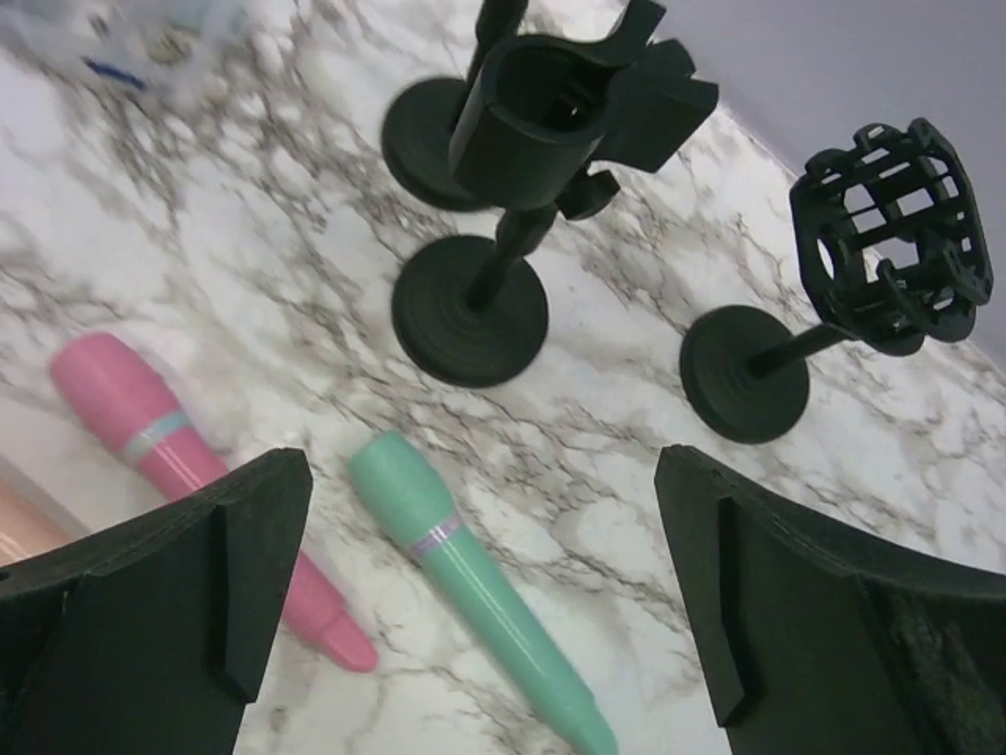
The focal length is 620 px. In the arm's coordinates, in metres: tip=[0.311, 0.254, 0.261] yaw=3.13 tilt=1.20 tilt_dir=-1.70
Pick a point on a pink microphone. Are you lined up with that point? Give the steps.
Pink microphone: pixel (189, 472)
Where the gripper would land if lowered vertically: (383, 531)
Offset right in the picture ≈ -0.104 m
Offset up in the picture ≈ 0.028 m
Picture right, in the arm's axes = (cos(yaw), sin(yaw)) = (cos(3.13), sin(3.13)) = (-1.000, 0.012)
Picture up, in the arm's axes = (-sin(yaw), cos(yaw)) = (-0.012, -1.000)
Move = offset right * picture right + offset up * picture up = -0.104 * (-1.000, 0.012) + 0.028 * (-0.012, -1.000) = (0.104, -0.029) m
Goal = tip + move = (0.311, 0.254) + (0.104, -0.029) = (0.415, 0.225) m
Length of the move = sqrt(0.104^2 + (-0.029)^2) = 0.108 m
Lined up (within 0.02 m)? 0.108 >= 0.02, so no
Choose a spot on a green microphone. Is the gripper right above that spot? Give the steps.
Green microphone: pixel (472, 606)
Where the gripper would land if lowered vertically: (383, 531)
Offset right in the picture ≈ 0.050 m
Offset up in the picture ≈ -0.042 m
Picture right, in the arm's axes = (cos(yaw), sin(yaw)) = (cos(3.13), sin(3.13)) = (-1.000, 0.012)
Picture up, in the arm's axes = (-sin(yaw), cos(yaw)) = (-0.012, -1.000)
Move = offset right * picture right + offset up * picture up = 0.050 * (-1.000, 0.012) + (-0.042) * (-0.012, -1.000) = (-0.049, 0.043) m
Goal = tip + move = (0.311, 0.254) + (-0.049, 0.043) = (0.262, 0.297) m
Length of the move = sqrt((-0.049)^2 + 0.043^2) = 0.065 m
Lined up (within 0.02 m)? 0.065 >= 0.02, so no
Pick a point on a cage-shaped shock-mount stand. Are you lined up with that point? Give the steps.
Cage-shaped shock-mount stand: pixel (888, 236)
Where the gripper would land if lowered vertically: (383, 531)
Offset right in the picture ≈ 0.219 m
Offset up in the picture ≈ 0.128 m
Picture right, in the arm's axes = (cos(yaw), sin(yaw)) = (cos(3.13), sin(3.13)) = (-1.000, 0.012)
Picture up, in the arm's axes = (-sin(yaw), cos(yaw)) = (-0.012, -1.000)
Move = offset right * picture right + offset up * picture up = 0.219 * (-1.000, 0.012) + 0.128 * (-0.012, -1.000) = (-0.221, -0.125) m
Goal = tip + move = (0.311, 0.254) + (-0.221, -0.125) = (0.090, 0.129) m
Length of the move = sqrt((-0.221)^2 + (-0.125)^2) = 0.254 m
Lined up (within 0.02 m)? 0.254 >= 0.02, so no
